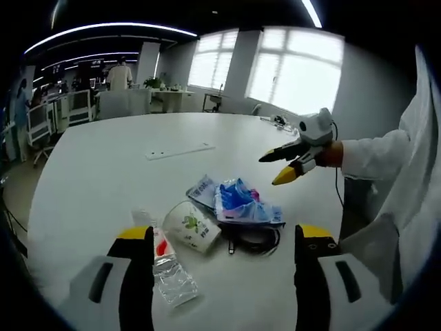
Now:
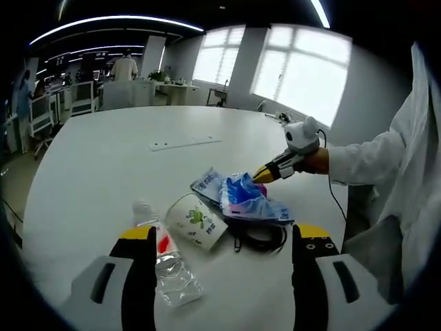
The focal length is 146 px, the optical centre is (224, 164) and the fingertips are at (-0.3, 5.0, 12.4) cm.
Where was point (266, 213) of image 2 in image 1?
[259, 217]
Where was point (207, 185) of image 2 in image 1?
[201, 192]
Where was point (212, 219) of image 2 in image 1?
[206, 224]
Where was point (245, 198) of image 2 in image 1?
[238, 204]
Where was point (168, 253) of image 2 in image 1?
[166, 256]
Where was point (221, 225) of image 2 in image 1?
[215, 229]
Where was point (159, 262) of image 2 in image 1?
[158, 264]
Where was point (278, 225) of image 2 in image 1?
[271, 228]
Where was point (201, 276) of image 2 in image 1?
[197, 277]
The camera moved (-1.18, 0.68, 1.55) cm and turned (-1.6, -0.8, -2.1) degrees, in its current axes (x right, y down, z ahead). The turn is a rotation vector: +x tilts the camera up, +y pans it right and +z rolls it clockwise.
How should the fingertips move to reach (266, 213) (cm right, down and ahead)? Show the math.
Match in image 1: (259, 217)
Lens distortion: small
Without the rotation = (259, 217) rotated by (1.6, 0.8, 2.1) degrees = (259, 214)
Disparity in x = 259 − 266 = -7 px, too small to triangulate
Estimated depth ≈ 23.0 cm
Right of the camera ≈ 7.2 cm
Down from the camera ≈ 8.4 cm
From the fingertips = (right, down, depth) − fingertips = (7.2, 8.4, 23.0) − (-0.3, 5.0, 12.4) = (7.5, 3.4, 10.6) cm
Is that point where the fingertips would close? no
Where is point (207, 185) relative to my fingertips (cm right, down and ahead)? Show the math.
Match in image 1: (201, 192)
Lens distortion: small
Without the rotation = (201, 192) rotated by (1.6, 0.8, 2.1) degrees = (202, 187)
Disparity in x = 202 − 207 = -5 px, too small to triangulate
Estimated depth ≈ 31.3 cm
Right of the camera ≈ -3.8 cm
Down from the camera ≈ 4.7 cm
From the fingertips = (right, down, depth) − fingertips = (-3.8, 4.7, 31.3) − (-0.3, 5.0, 12.4) = (-3.5, -0.3, 18.9) cm
Is that point where the fingertips would close? no
